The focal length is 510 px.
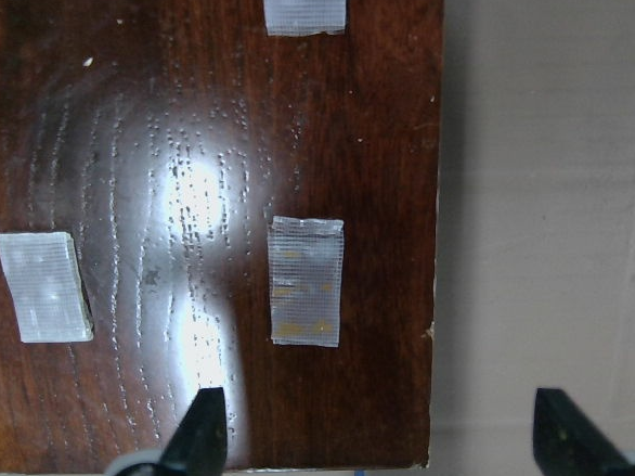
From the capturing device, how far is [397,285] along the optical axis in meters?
0.23

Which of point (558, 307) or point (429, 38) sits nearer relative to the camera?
point (429, 38)

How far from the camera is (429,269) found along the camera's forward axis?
0.744 ft

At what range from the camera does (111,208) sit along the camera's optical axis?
8.89 inches

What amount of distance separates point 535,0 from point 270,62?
27.1 cm

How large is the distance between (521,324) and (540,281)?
1.69 inches

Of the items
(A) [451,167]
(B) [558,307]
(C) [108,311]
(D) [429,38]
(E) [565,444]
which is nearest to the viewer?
(E) [565,444]

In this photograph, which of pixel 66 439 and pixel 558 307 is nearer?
pixel 66 439

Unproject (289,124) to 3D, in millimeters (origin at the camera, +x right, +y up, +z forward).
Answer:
(-12, 48, 213)

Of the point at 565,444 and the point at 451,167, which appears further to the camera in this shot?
the point at 451,167

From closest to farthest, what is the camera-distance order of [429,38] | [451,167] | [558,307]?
[429,38]
[451,167]
[558,307]

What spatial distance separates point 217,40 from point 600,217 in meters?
0.36

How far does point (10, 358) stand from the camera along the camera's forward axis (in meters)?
0.25

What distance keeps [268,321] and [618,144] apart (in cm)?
33.5

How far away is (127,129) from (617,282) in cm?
41.5

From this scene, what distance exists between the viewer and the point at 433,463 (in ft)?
1.61

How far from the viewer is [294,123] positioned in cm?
21.3

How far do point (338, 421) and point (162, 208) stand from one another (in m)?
0.13

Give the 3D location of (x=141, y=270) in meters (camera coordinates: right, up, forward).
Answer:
(-0.080, -0.015, 0.233)

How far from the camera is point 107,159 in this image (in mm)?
220

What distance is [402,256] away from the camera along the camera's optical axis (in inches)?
8.88

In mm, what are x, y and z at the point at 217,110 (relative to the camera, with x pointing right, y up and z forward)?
(-42, 53, 213)

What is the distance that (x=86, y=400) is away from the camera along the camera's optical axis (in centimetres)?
25.1
